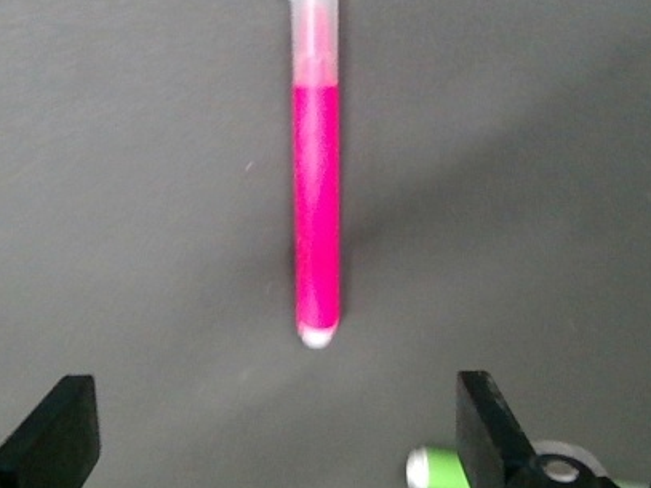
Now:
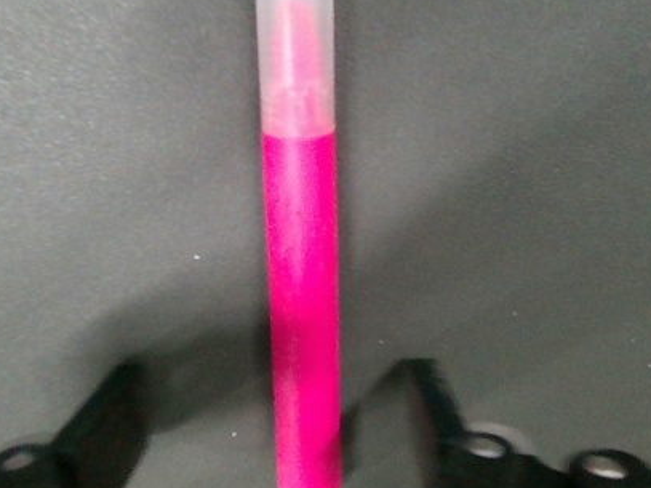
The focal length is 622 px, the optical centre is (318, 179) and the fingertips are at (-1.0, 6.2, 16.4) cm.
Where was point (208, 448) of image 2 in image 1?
[247, 297]
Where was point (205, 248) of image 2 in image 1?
[253, 160]
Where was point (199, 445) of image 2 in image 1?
[243, 296]
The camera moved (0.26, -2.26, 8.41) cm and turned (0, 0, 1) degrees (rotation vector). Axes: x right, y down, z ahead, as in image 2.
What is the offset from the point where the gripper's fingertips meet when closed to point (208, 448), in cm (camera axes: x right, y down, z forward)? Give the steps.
Match in image 1: (247, 297)
Lens distortion: small
With the camera's turn undone = (247, 297) rotated by (0, 0, -1) degrees = (249, 298)
Shift in y = 298 - 448 = -150 px
Pixels from centre = 298 - 179 = 119 px
Depth = (focal length * move down - pixels from centre * move ahead) / shift = (622 * (-2.26) - 119 * 8.41) / (-150) = (-1405.72 - 1000.79) / (-150) = -2406.51 / (-150) = 16.0 cm
Right of the camera = (x - centre x) * depth / focal length = (208 - 318) * 16.0 / 622 = -2.8 cm
Down from the camera = (y - centre y) * depth / focal length = (448 - 179) * 16.0 / 622 = 6.9 cm
Offset = (right, down, depth) - fingertips = (-2.8, 6.9, 16.0) - (-1.0, 6.2, 16.4) = (-1.8, 0.7, -0.4) cm
Is that point where the fingertips would close? yes
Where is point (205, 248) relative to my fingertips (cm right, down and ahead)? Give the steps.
Match in image 1: (253, 160)
Lens distortion: small
With the camera's turn undone = (253, 160) rotated by (0, 0, -1) degrees = (253, 161)
Shift in y = 161 - 248 = -87 px
Pixels from centre = 161 - 179 = -18 px
Depth = (focal length * move down - pixels from centre * move ahead) / shift = (622 * (-2.26) - (-18) * 8.41) / (-87) = (-1405.72 - (-151.38)) / (-87) = -1254.34 / (-87) = 14.4 cm
Right of the camera = (x - centre x) * depth / focal length = (205 - 318) * 14.4 / 622 = -2.6 cm
Down from the camera = (y - centre y) * depth / focal length = (248 - 179) * 14.4 / 622 = 1.6 cm
Offset = (right, down, depth) - fingertips = (-2.6, 1.6, 14.4) - (-1.0, 6.2, 16.4) = (-1.6, -4.6, -2.0) cm
Is that point where the fingertips would close? no
